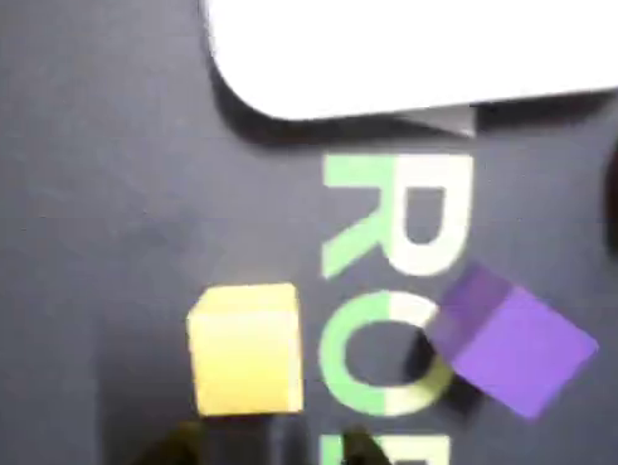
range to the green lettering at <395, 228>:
6 in
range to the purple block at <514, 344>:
5 in
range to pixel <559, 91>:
5 in
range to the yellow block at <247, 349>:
4 in
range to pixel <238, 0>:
5 in
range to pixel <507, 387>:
5 in
